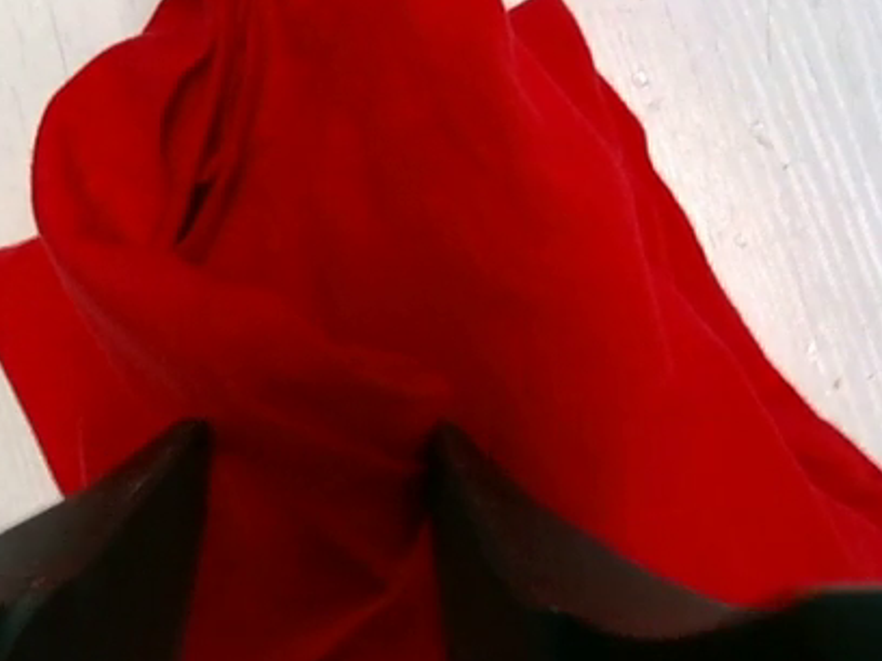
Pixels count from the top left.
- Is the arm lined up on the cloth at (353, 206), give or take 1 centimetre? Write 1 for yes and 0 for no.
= 0
